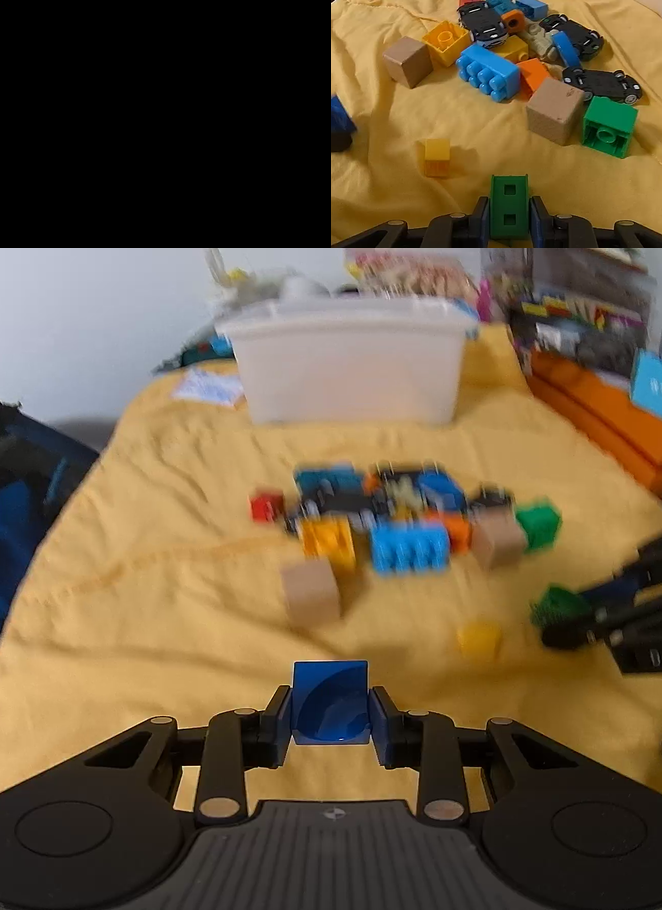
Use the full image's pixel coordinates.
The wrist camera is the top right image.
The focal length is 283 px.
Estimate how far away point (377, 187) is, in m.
0.175
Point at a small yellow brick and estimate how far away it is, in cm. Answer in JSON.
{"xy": [437, 157], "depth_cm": 17.1}
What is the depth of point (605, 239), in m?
0.087
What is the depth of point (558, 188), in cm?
17.4
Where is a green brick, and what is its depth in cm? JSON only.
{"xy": [609, 126], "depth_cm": 16.4}
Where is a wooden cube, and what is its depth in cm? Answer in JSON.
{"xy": [555, 110], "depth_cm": 17.5}
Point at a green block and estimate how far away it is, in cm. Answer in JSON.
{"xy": [509, 206], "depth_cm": 13.2}
